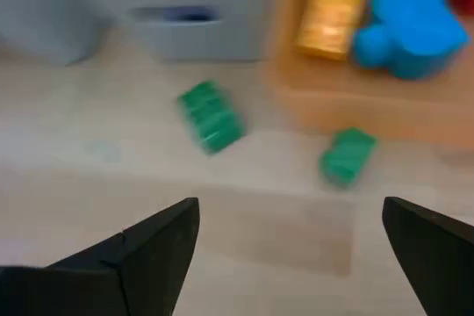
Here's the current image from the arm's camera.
1. Would the gripper fingertips undershoot the grey bin at pixel (213, 30) given a forward move of 29 centimetres?
No.
2. Which way does the green block at pixel (211, 117) have to go in the picture to reach the grey bin at pixel (213, 30)? Up or down?
Up.
3. Along the horizontal axis, is the green block at pixel (211, 117) to the left of the gripper?
Yes.
4. Assume the gripper stays where it is. Does the grey bin at pixel (213, 30) need to move right to align with it?
Yes.
